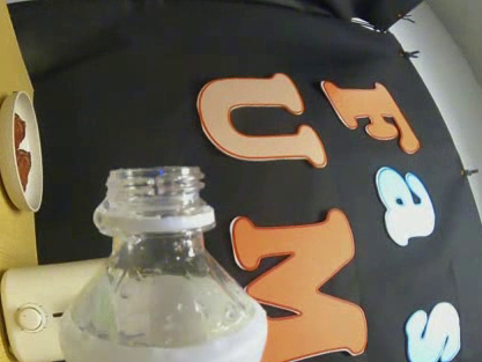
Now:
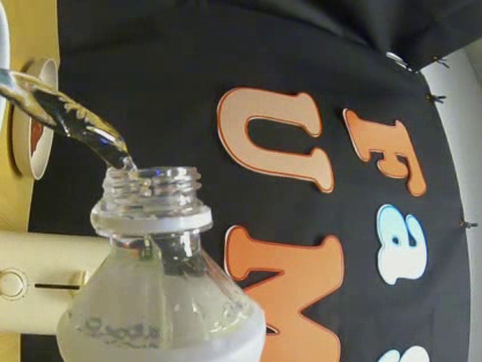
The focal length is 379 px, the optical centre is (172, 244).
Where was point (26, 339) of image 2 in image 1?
[60, 361]
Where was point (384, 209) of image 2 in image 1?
[381, 173]
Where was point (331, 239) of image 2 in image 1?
[334, 212]
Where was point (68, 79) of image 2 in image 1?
[44, 106]
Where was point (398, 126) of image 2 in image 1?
[378, 88]
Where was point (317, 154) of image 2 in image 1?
[304, 131]
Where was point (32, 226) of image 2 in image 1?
[41, 258]
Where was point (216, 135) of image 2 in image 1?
[201, 131]
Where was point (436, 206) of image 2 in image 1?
[432, 160]
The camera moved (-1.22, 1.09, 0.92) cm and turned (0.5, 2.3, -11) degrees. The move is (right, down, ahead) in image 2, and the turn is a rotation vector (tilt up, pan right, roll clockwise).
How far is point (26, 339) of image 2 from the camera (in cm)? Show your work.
Same point in image 1: (60, 361)
Lens distortion: too large to triangulate
Depth by eye ≈ 61.0 cm
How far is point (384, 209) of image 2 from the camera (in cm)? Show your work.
Same point in image 1: (381, 173)
Lens distortion: too large to triangulate
Depth by eye ≈ 93.1 cm
